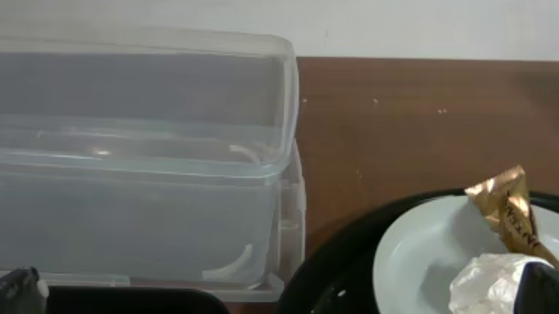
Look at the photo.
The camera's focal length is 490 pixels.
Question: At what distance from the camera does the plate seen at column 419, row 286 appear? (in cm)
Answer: 31.4 centimetres

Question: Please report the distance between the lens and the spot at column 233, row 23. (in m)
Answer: 0.590 metres

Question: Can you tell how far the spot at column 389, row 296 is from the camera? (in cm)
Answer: 29.9 centimetres

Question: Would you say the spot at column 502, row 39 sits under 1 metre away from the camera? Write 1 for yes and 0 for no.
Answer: 1

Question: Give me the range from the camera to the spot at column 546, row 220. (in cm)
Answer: 34.7 centimetres

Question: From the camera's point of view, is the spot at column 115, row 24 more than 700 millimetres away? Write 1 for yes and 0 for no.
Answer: 0

